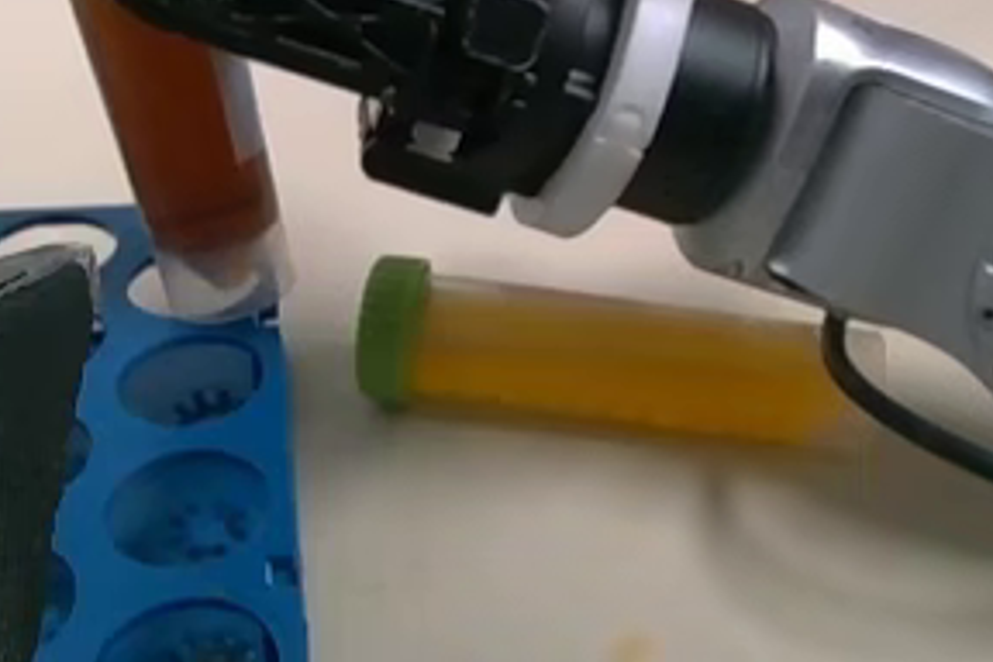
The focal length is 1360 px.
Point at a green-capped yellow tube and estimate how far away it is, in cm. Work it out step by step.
Pixel: (612, 360)
Edges: (356, 328), (841, 397)
Apparent size = √((841 - 356)² + (397 - 328)²) = 490 px
Actual size ≈ 10.9 cm
Depth = focal length × actual size / apparent size = 1360 × 10.9 / 490 = 30.3 cm
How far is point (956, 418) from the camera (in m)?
0.31
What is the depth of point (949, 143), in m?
0.25
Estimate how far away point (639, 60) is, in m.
0.24
